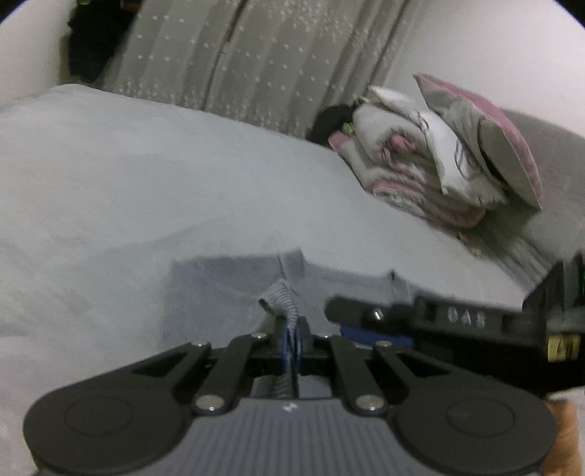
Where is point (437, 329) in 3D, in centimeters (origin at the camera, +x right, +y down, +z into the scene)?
(7.9, 3.9, 12.7)

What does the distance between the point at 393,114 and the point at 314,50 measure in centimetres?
143.6

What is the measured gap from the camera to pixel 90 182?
0.286m

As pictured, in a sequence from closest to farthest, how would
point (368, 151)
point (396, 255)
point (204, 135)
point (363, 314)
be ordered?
point (363, 314), point (396, 255), point (204, 135), point (368, 151)

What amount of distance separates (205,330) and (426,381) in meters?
0.162

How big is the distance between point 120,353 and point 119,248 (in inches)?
4.50

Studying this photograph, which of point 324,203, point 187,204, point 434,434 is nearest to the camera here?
point 434,434

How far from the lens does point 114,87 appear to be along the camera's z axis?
5.274ft

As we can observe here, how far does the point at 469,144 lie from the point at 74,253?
3.064 ft

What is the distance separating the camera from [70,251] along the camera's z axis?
0.188m

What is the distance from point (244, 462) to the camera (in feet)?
0.137

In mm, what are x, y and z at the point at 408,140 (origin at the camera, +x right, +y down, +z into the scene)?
(358, -351, 722)

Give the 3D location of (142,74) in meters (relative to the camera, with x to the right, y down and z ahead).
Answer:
(-1.195, -1.468, 1.614)

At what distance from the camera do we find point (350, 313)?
0.181m

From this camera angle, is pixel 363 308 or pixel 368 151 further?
pixel 368 151

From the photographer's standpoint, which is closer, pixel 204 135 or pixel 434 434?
pixel 434 434

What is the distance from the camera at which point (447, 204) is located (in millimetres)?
787

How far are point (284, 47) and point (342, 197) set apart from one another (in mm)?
1846

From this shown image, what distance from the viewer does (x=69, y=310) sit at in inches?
5.76

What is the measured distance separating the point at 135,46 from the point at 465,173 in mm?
2408

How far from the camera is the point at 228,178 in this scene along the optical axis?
0.459 m

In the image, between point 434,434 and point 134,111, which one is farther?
point 134,111

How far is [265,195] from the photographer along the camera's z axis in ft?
1.477
